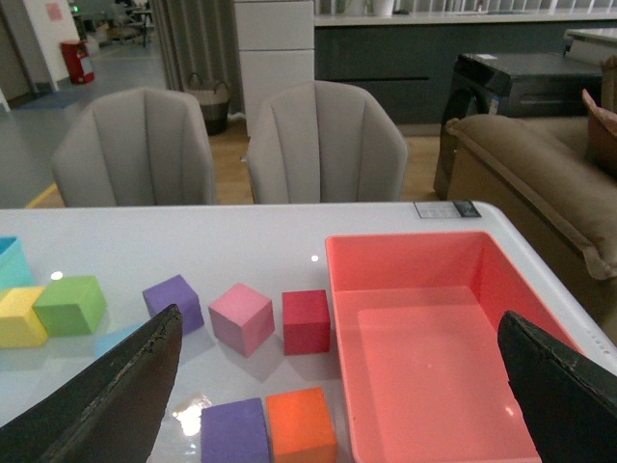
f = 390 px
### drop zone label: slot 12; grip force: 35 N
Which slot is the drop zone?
Slot 12

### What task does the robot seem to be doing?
It seems to be picking up coloured blocks from the table to put them in a container.

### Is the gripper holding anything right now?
No, the gripper's jaws are open and nothing is between them but the view of the table.

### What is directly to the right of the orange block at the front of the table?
The empty pink bin

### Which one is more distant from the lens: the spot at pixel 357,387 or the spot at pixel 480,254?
The spot at pixel 480,254 is the farther one.

